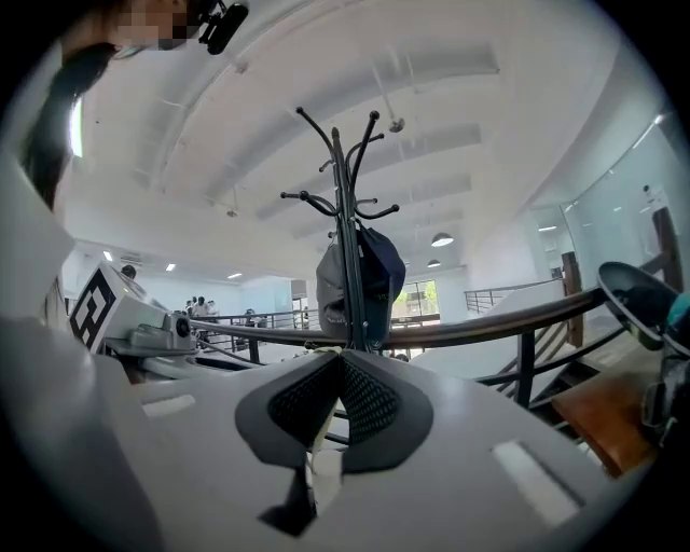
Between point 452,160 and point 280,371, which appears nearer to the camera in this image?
point 280,371

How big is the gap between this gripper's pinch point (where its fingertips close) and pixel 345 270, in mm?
279

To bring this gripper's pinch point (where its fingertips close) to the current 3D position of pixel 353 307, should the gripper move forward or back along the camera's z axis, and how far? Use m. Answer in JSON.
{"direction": "forward", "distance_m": 0.250}

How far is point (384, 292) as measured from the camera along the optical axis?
0.361 meters

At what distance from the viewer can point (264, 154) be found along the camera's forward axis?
2.180m

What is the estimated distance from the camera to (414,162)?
2.660 m

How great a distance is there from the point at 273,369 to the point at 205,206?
4241mm

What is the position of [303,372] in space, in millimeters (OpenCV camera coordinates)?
(-20, 51, 74)

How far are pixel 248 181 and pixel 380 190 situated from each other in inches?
109.80

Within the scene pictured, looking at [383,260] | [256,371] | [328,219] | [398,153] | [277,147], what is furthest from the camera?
[328,219]

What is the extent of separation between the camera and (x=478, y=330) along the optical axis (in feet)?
1.442

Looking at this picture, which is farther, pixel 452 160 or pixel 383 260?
pixel 452 160

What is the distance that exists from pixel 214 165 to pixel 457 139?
4.256 m

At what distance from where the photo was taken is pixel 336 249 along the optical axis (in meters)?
0.417

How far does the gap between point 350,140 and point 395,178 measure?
1.322 m

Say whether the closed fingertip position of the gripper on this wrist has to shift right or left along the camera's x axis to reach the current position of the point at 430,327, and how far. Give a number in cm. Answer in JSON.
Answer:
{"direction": "right", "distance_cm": 32.0}

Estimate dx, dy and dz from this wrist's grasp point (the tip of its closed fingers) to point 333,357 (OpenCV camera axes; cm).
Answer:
(0.1, 0.1, -1.0)

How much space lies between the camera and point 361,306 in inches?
13.40

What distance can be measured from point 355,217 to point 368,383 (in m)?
0.372

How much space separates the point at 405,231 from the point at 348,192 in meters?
5.042

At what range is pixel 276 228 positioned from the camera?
444.1 cm

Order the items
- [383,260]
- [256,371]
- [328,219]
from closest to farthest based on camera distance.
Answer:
[256,371] → [383,260] → [328,219]

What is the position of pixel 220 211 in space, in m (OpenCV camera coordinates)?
(-2.789, -1.360, 3.062)

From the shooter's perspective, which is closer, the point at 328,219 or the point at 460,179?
the point at 460,179

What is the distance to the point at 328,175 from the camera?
2.958 m

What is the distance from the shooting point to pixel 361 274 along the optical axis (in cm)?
36.4

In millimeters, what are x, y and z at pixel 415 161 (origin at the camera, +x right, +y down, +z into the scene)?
(1383, -2132, 2641)
